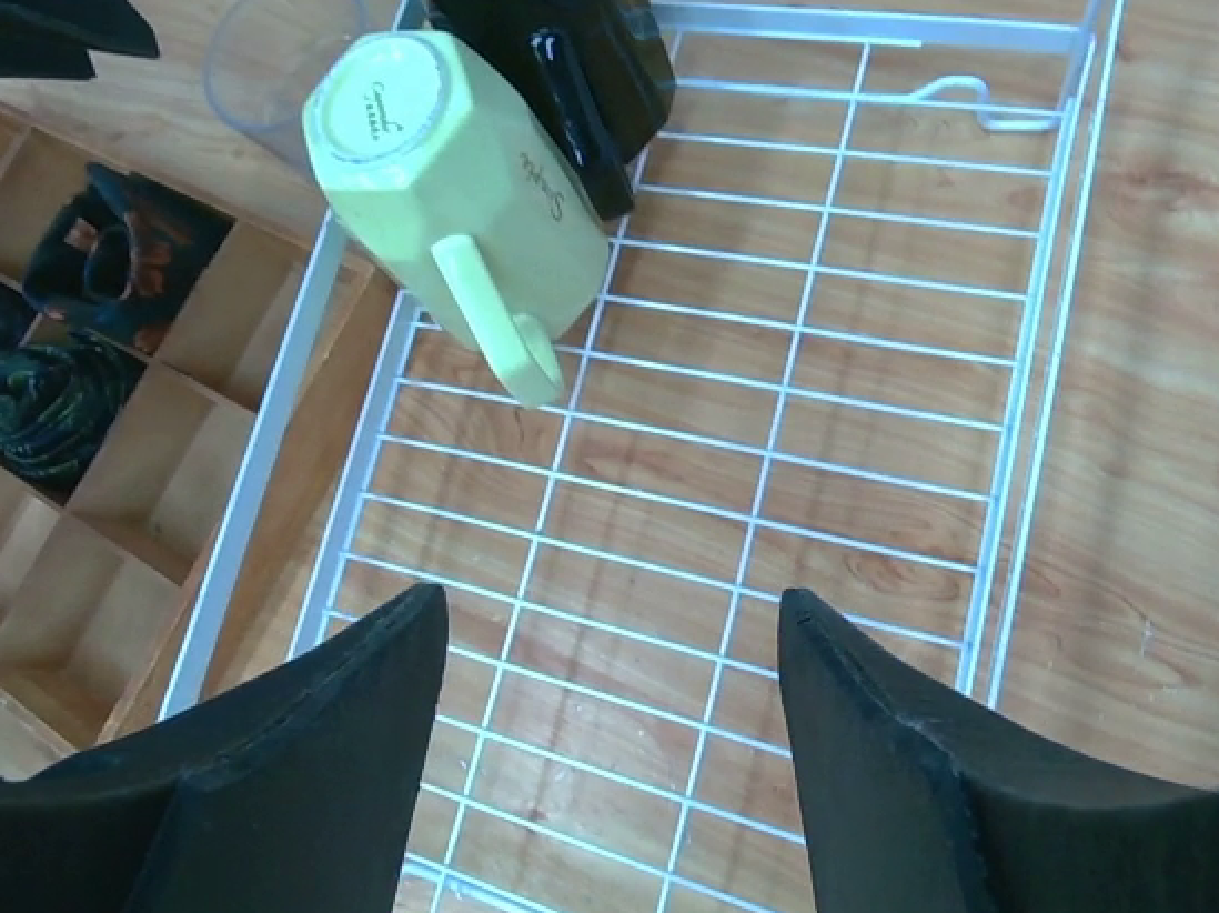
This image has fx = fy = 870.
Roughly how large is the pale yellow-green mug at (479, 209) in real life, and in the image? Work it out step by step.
Actual size ≈ 12.3 cm
Edges: (336, 63), (578, 311)
Apparent size = √((578 − 336)² + (311 − 63)²) = 347 px
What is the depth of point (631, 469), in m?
0.392
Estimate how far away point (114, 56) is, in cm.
54.1
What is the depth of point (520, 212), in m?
0.297
